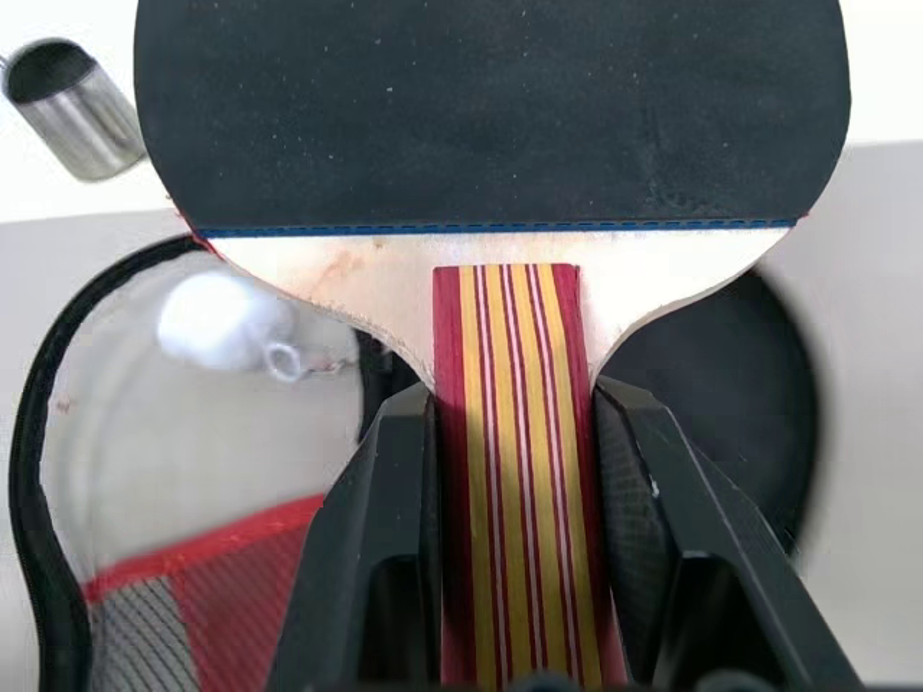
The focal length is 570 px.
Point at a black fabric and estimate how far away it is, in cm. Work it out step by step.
Pixel: (296, 111)
Opposite edges: (140, 114), (847, 114)
Size in the image = 847 - 140 = 707 px
Actual size ≈ 13.5 cm
Depth = focal length * actual size / size in the image = 570 * 13.5 / 707 = 10.9 cm
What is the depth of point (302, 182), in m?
0.104
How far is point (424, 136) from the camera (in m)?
0.106
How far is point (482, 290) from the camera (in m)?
0.095
